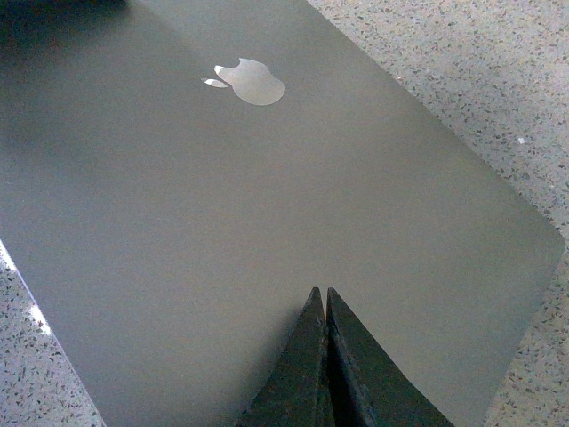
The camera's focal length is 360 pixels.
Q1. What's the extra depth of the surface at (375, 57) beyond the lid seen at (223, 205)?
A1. By about 12.0 centimetres.

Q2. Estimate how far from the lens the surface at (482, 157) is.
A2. Somewhere near 21.7 centimetres.

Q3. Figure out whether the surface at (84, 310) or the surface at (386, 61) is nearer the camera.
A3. Closer: the surface at (84, 310)

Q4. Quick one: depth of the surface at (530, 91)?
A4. 22.8 centimetres or so.

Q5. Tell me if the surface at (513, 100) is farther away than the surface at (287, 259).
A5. yep

